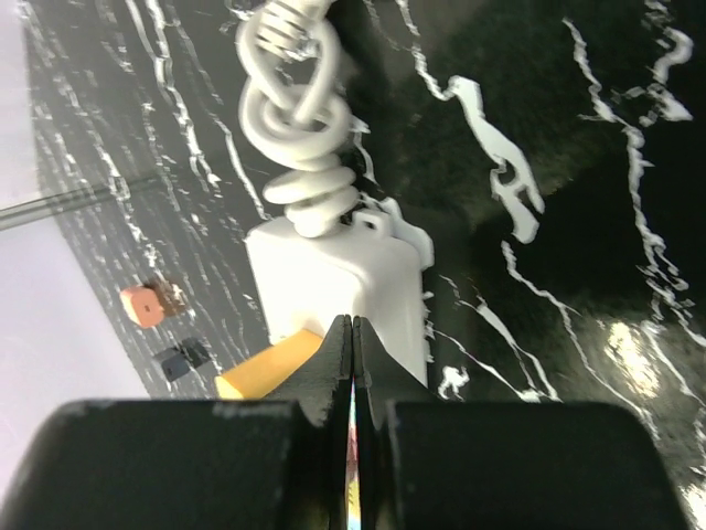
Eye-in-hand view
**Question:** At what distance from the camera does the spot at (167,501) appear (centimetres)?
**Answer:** 2.9

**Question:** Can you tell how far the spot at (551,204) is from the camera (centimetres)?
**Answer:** 12.0

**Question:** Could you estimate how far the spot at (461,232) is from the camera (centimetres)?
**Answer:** 14.6

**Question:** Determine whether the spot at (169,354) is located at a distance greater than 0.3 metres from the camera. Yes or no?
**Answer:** Yes.

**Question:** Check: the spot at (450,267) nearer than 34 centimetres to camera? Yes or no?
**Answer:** Yes.

